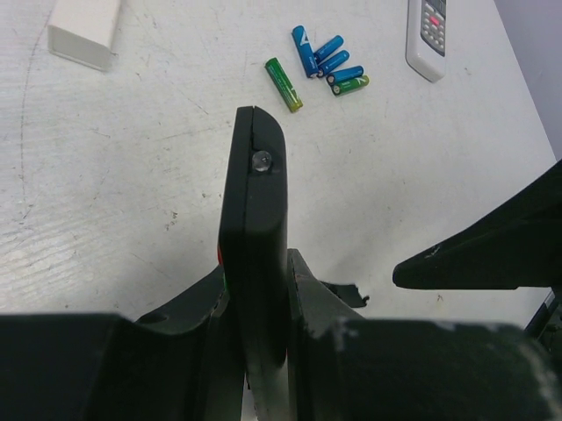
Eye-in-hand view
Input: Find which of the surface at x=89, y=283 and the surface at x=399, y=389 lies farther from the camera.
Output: the surface at x=89, y=283
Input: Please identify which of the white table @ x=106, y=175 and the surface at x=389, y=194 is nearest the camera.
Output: the white table @ x=106, y=175
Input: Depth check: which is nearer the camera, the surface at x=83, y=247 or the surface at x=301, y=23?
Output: the surface at x=83, y=247
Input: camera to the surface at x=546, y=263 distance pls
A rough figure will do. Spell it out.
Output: fifteen centimetres
